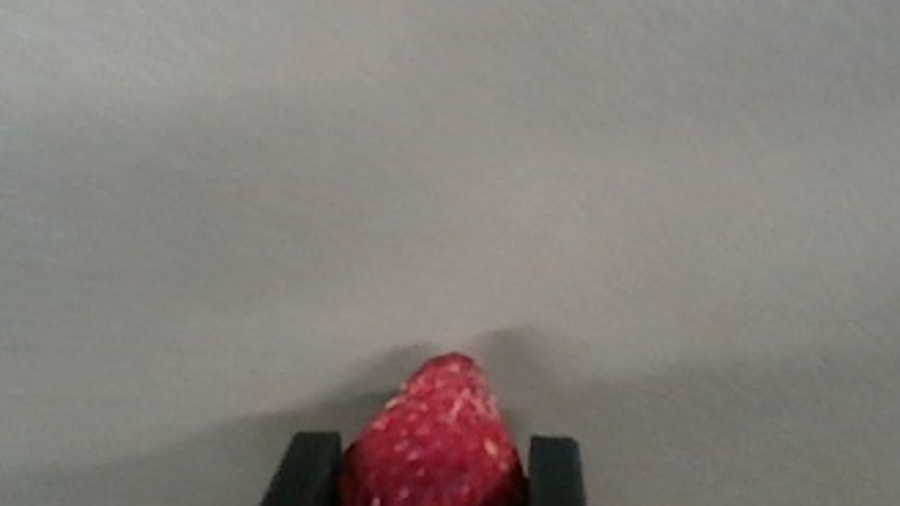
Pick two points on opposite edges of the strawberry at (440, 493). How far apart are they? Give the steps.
True size ≈ 2.6 cm
Edges: (340, 493), (526, 493)
Size in pixels = 526 − 340 = 186 px
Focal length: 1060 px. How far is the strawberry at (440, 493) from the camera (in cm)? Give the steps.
Depth = focal length × true size / size in pixels = 1060 × 2.6 / 186 = 14.8 cm
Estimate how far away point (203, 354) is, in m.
0.169
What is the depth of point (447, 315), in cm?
17.0
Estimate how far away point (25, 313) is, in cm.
16.7
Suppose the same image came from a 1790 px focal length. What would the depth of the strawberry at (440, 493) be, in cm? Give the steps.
Depth = focal length × true size / size in pixels = 1790 × 2.6 / 186 = 25.0 cm
